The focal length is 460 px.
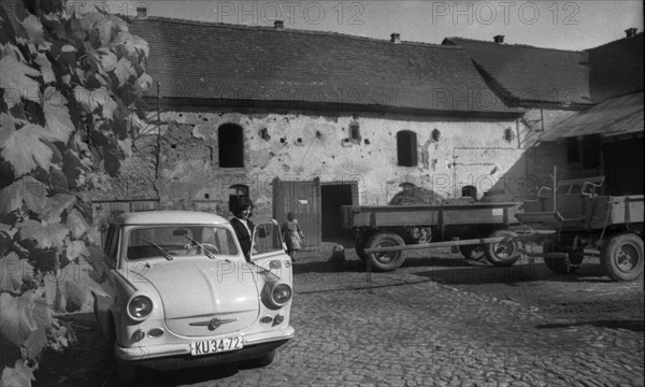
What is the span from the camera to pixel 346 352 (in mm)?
4926

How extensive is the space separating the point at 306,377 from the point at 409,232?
676 cm

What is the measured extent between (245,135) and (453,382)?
1256 centimetres

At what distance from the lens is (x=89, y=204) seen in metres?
2.32

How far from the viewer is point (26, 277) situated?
179cm

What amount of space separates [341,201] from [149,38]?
9399mm

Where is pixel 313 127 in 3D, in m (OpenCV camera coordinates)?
(-0.32, -2.31, 16.14)

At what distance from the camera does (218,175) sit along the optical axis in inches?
600

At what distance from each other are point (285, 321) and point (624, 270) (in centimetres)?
641

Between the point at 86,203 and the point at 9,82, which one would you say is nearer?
the point at 9,82

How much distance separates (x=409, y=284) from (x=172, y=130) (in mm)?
9709

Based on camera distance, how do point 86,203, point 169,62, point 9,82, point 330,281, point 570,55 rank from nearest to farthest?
point 9,82 < point 86,203 < point 330,281 < point 169,62 < point 570,55

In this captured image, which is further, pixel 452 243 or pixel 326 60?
pixel 326 60

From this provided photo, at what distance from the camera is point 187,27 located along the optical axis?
1767cm

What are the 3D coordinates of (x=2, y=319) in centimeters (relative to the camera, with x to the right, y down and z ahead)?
(-113, 45, 163)

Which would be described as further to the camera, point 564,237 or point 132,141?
point 564,237

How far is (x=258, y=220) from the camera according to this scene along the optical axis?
606cm

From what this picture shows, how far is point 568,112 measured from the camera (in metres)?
18.4

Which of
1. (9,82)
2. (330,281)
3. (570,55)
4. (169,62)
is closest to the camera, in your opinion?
(9,82)

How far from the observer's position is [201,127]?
595 inches

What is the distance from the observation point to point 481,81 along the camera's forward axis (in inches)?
770

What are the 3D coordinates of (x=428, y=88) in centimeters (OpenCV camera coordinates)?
(419, -415, 1827)

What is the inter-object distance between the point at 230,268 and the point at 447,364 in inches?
94.3
